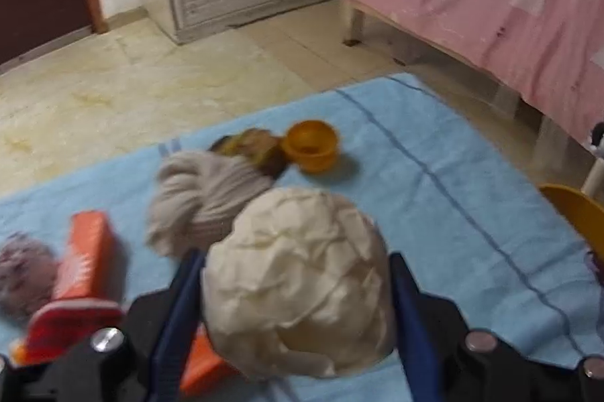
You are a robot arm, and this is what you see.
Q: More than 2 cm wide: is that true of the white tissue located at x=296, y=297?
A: yes
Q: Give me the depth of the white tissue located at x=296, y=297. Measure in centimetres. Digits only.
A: 8.7
